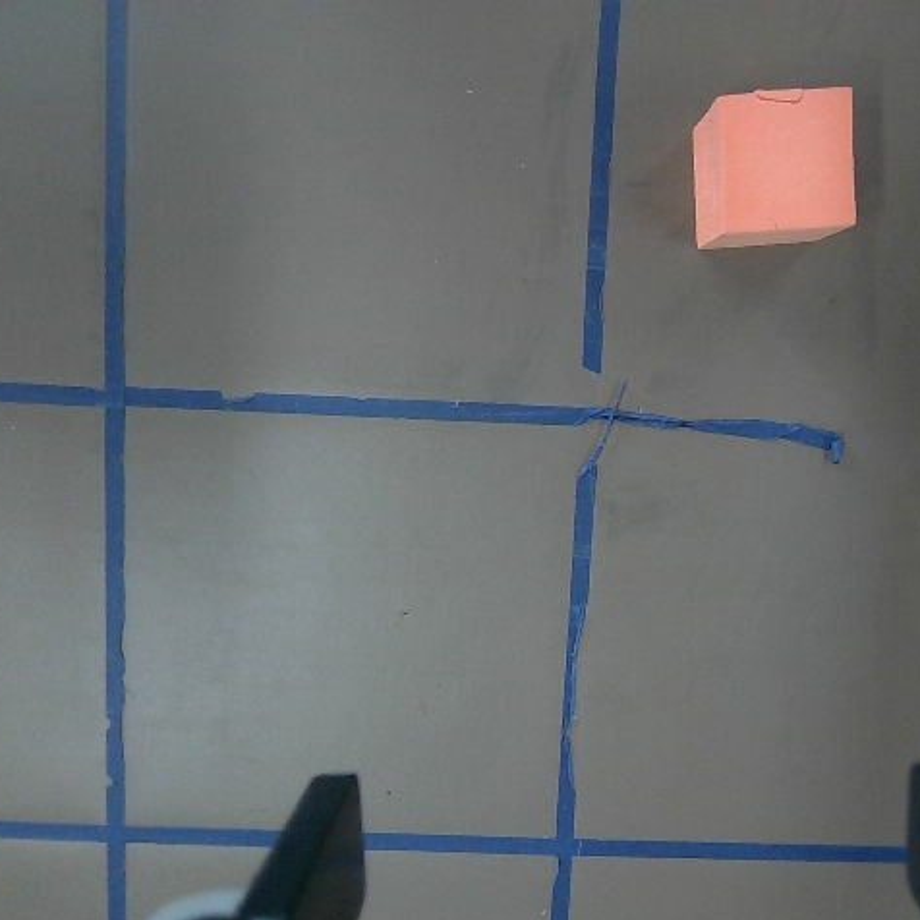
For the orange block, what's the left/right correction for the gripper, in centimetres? It's 8.0 centimetres to the right.
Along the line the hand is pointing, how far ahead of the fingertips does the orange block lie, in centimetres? 25.8 centimetres.
